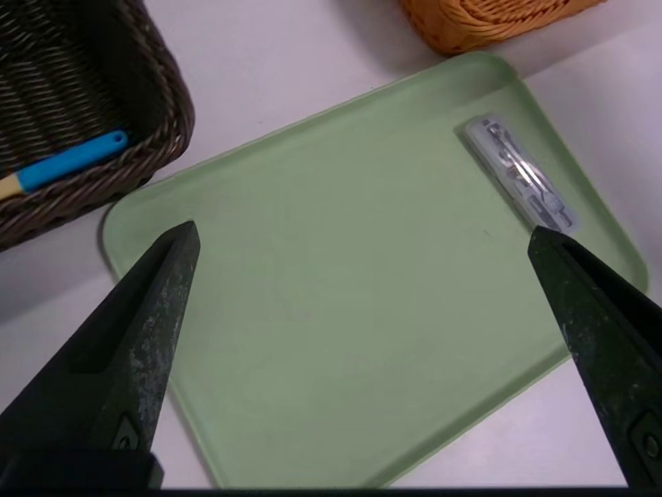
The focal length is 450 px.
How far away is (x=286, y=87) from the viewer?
15.04 inches

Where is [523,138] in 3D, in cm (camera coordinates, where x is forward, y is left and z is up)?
(40.3, -17.4, 10.0)

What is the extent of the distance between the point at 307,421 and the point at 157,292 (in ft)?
0.812

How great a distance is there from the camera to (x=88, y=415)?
66 mm

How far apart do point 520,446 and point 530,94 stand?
0.999ft

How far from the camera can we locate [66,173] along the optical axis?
318 mm

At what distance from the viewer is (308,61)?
0.392 m

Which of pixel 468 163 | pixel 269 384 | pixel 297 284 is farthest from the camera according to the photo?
pixel 468 163

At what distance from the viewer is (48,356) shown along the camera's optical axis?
0.299m

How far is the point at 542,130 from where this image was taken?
0.407 metres

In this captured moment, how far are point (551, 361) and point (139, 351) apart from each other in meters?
0.347

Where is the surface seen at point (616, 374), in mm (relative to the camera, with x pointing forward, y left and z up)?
(86, -56, -25)

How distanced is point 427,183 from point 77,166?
27.0 cm

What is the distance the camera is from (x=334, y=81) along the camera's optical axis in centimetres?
39.1

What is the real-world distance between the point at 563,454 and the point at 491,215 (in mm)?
194

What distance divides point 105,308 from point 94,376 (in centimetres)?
1.8

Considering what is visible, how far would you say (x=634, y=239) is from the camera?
396mm

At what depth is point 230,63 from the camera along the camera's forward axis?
0.380 metres

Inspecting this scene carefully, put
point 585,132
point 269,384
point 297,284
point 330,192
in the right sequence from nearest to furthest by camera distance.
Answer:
point 269,384 → point 297,284 → point 330,192 → point 585,132

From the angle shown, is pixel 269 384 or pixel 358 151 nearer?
pixel 269 384

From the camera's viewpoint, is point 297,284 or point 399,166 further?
point 399,166

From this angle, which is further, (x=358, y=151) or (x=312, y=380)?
(x=358, y=151)

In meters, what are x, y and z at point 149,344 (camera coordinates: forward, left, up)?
(0.087, 0.036, -0.019)
